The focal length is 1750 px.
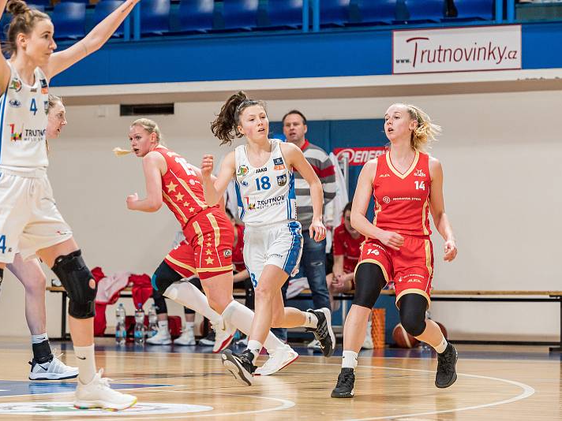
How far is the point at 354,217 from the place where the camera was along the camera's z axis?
9.41 metres

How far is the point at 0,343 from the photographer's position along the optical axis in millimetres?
19206

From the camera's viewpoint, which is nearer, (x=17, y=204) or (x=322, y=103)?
(x=17, y=204)

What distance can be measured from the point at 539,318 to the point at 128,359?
680 centimetres

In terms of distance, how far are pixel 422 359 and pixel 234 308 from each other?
12.8 ft

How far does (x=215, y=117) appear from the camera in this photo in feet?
72.3

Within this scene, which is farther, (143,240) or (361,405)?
(143,240)

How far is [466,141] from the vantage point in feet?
67.1

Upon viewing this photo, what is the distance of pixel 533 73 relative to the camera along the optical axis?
732 inches

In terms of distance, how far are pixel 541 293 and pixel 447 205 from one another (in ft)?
9.87

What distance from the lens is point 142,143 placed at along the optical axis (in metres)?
12.6

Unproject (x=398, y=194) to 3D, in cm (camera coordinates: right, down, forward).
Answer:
(64, -9, 949)

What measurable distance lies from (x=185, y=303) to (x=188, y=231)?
21.0 inches

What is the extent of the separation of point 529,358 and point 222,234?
13.9 feet

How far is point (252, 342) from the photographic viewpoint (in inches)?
378

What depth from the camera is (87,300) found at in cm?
762

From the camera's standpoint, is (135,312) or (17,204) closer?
(17,204)

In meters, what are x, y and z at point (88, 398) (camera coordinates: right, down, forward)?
(-0.84, 0.82, 7.63)

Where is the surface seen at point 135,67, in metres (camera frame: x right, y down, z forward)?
(-1.71, -1.69, 20.54)

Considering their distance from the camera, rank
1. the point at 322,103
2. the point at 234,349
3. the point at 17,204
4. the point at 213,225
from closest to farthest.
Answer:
the point at 17,204
the point at 213,225
the point at 234,349
the point at 322,103

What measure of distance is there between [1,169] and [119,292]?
13404mm

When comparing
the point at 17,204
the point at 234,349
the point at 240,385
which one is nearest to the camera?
the point at 17,204

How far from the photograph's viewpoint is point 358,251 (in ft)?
59.9
